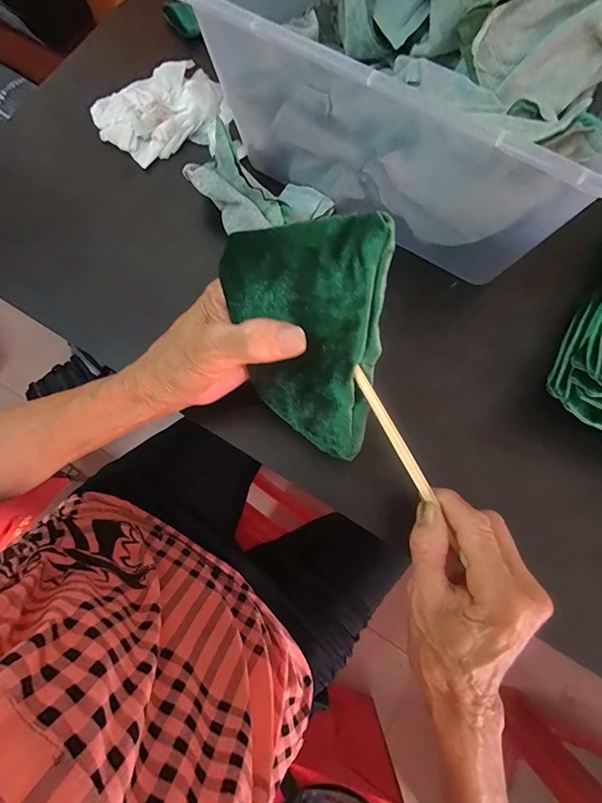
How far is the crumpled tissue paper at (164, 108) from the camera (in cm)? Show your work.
Endpoints: (107, 143), (215, 82)
True size ≈ 11.4 cm
Apparent size = sqrt((215 - 107)^2 + (143 - 82)^2) = 124 px
Focal length ≈ 400 px
Depth = focal length * true size / apparent size = 400 * 11.4 / 124 = 36.8 cm
